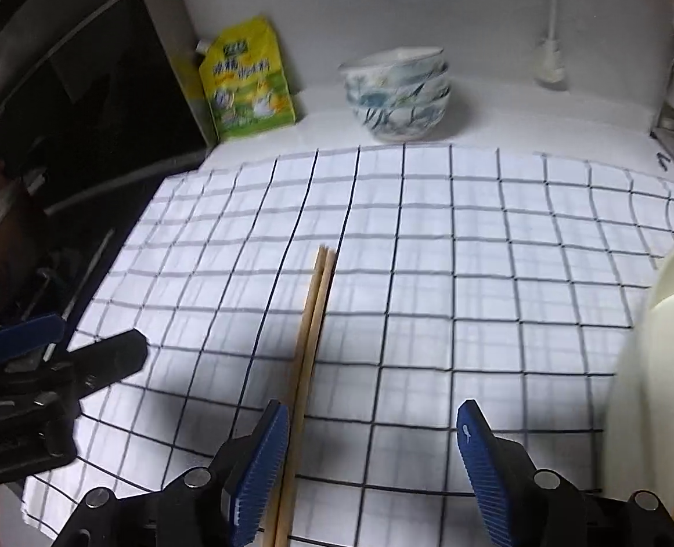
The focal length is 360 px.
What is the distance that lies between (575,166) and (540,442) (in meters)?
0.262

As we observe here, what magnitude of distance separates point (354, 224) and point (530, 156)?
0.185 m

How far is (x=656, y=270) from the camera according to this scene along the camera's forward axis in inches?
8.57

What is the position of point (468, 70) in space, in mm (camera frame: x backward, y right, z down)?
(-404, 166, -282)

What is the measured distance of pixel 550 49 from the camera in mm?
331

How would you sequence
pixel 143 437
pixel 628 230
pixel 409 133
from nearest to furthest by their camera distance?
pixel 143 437
pixel 628 230
pixel 409 133

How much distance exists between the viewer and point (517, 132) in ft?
1.246

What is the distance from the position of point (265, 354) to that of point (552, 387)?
0.198 m

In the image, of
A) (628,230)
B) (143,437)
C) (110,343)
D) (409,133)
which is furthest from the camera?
(409,133)

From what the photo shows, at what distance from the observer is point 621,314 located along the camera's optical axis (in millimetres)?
204

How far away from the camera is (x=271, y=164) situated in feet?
1.278

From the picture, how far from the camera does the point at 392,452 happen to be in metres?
0.186

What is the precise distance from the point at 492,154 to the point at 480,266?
5.21 inches

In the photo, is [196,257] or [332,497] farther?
[196,257]

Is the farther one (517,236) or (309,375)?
(517,236)

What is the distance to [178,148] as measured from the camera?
1.615 ft

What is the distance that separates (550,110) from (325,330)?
1.425 feet

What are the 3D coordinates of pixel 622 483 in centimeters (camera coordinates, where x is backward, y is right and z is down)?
(-10.3, 13.1, 9.2)

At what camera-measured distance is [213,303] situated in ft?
0.964

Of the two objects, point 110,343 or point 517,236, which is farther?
point 517,236

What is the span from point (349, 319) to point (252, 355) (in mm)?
76

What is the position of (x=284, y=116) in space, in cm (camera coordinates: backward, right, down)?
(-47.9, -7.8, -22.7)

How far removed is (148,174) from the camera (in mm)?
520
